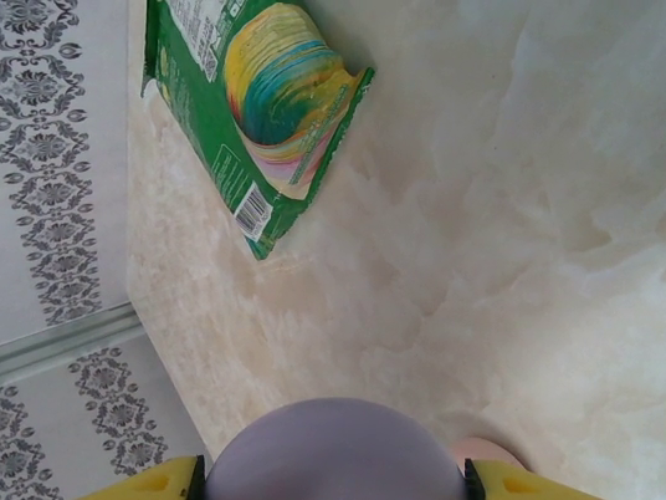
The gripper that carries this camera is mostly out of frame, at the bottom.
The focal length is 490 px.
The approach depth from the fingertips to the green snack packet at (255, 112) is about 0.158m.
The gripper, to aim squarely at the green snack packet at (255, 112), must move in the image up.
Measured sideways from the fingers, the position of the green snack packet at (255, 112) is 0.035m left.
